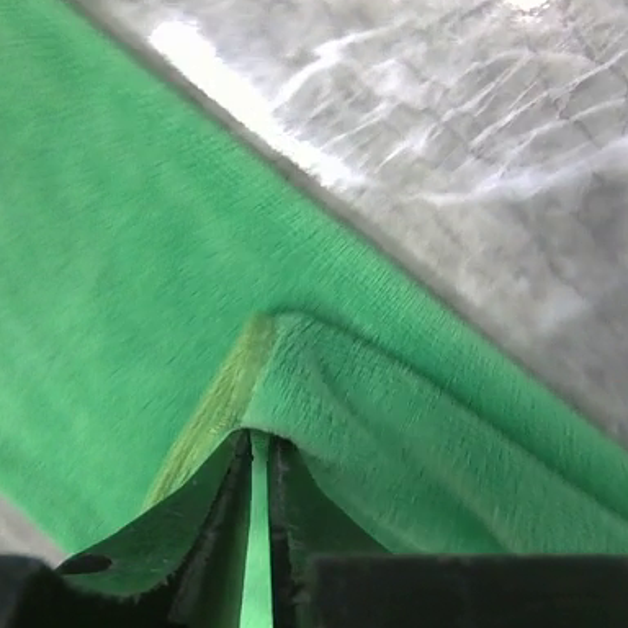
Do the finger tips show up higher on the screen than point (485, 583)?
yes

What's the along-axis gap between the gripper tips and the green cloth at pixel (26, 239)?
0.051 metres

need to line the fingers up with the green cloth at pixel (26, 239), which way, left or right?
left

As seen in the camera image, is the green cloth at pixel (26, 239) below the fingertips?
no

